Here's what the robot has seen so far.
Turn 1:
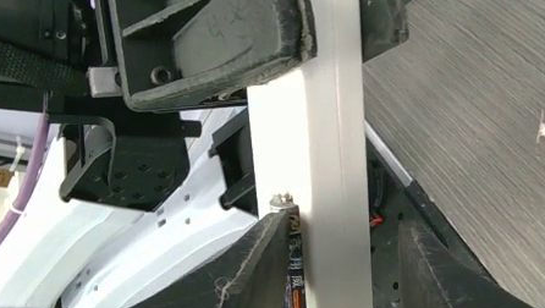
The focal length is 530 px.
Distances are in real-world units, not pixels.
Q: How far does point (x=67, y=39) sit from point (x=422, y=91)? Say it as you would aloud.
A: twenty-nine centimetres
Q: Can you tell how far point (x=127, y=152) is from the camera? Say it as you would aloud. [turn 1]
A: twenty-nine centimetres
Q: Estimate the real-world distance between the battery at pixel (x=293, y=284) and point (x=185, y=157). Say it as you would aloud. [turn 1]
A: eighteen centimetres
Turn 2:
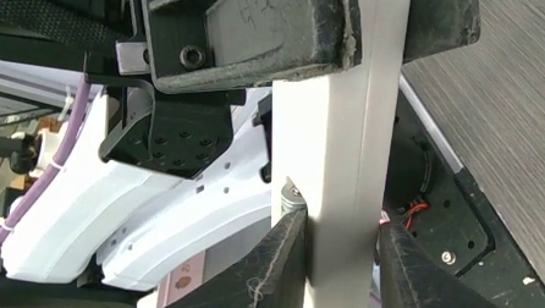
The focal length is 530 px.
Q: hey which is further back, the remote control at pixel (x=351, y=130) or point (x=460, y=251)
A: point (x=460, y=251)
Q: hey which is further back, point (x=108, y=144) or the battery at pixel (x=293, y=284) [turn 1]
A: point (x=108, y=144)
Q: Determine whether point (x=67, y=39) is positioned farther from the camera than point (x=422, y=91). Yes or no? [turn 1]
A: no
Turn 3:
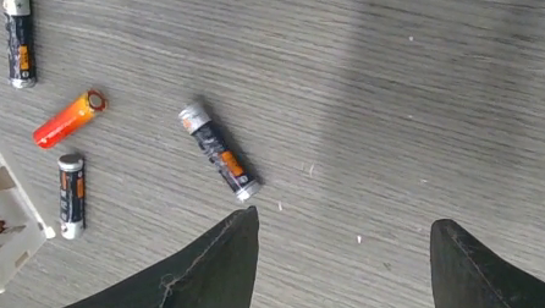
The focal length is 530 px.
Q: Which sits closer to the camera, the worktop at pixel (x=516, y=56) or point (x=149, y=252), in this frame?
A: the worktop at pixel (x=516, y=56)
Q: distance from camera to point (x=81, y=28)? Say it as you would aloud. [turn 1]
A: twenty-six centimetres
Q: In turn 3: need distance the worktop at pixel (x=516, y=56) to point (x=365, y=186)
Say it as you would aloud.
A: seven centimetres
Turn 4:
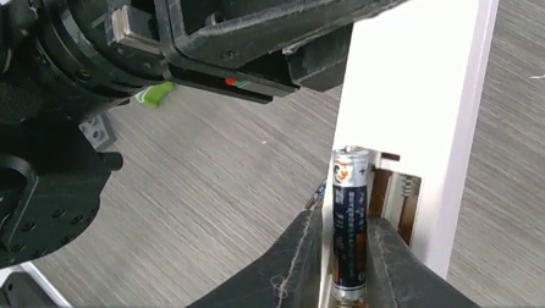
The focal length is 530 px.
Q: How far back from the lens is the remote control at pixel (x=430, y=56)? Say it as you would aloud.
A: thirteen centimetres
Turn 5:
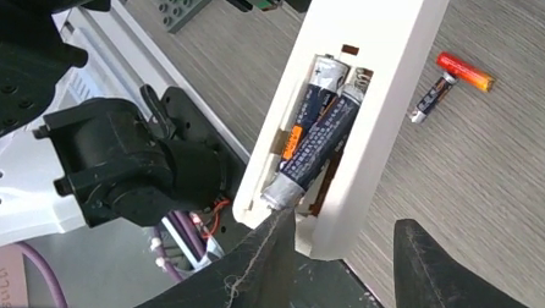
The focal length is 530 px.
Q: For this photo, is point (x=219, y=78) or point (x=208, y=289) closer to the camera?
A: point (x=208, y=289)
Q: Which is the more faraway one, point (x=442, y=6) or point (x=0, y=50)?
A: point (x=0, y=50)
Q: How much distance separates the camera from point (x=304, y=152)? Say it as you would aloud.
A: fifteen centimetres
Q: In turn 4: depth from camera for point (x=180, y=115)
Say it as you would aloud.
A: forty-eight centimetres
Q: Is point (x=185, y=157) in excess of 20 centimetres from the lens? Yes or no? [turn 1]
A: yes
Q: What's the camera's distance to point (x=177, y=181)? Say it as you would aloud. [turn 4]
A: forty-six centimetres
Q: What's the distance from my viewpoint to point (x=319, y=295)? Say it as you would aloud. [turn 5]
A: forty-two centimetres
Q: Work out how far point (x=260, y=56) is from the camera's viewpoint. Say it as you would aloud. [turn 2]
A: twelve centimetres
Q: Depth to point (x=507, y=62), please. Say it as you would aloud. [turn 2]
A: thirty-nine centimetres
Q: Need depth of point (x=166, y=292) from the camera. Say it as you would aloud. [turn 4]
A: forty-five centimetres
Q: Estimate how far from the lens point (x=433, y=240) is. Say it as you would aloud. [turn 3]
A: fourteen centimetres
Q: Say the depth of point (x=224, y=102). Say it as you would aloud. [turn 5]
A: fifty-one centimetres
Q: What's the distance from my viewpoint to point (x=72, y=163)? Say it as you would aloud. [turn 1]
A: thirty-three centimetres
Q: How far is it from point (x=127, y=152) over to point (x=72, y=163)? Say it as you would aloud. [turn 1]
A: five centimetres
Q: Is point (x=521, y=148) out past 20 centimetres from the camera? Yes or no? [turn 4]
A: yes
